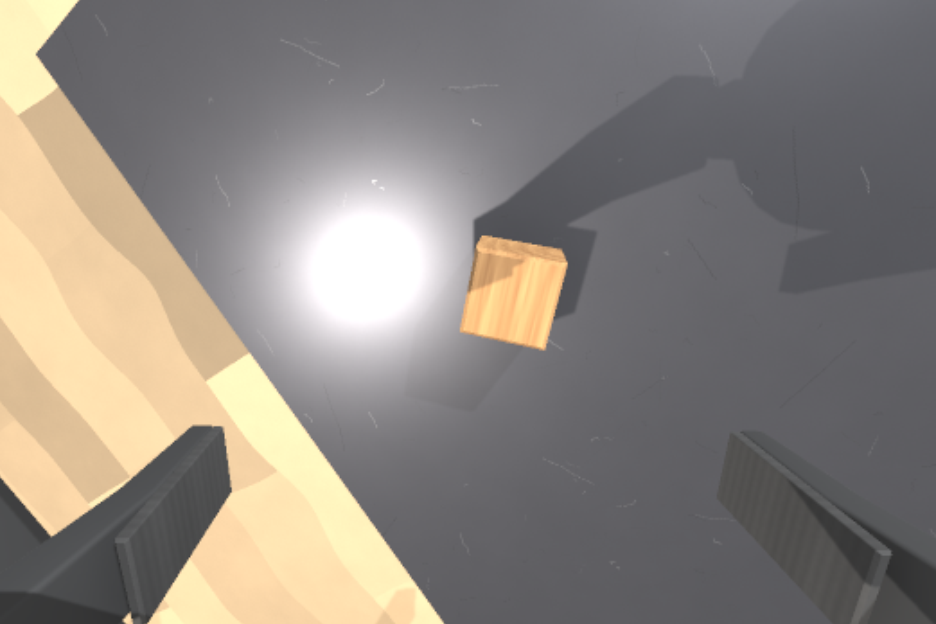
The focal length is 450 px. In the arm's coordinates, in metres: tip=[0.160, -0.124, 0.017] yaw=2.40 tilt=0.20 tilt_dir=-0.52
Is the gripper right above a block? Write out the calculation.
Block: at (512, 292)
Going straight down, the gripper lands at: (493, 335)
Gap right in the picture ≈ 0.006 m
Gap up in the picture ≈ 0.016 m
Picture right, in the arm's axes = (cos(yaw), sin(yaw)) = (cos(2.40), sin(2.40)) = (-0.737, 0.675)
Picture up, in the arm's axes = (-sin(yaw), cos(yaw)) = (-0.675, -0.737)
Move = gap right * picture right + gap up * picture up = 0.006 * (-0.737, 0.675) + 0.016 * (-0.675, -0.737) = (-0.015, -0.008) m
New position = tip + move = (0.160, -0.124) + (-0.015, -0.008) = (0.145, -0.132) m
Length of the move = sqrt((-0.015)^2 + (-0.008)^2) = 0.017 m
Lined up (within 0.02 m)? 0.017 < 0.02, so yes
